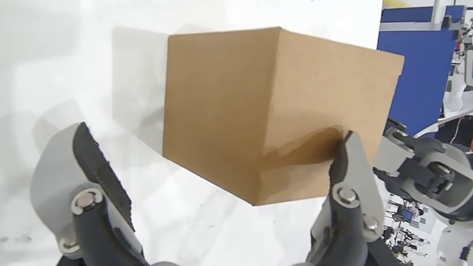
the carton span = 5 in
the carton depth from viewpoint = 4 in
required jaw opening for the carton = 3 in
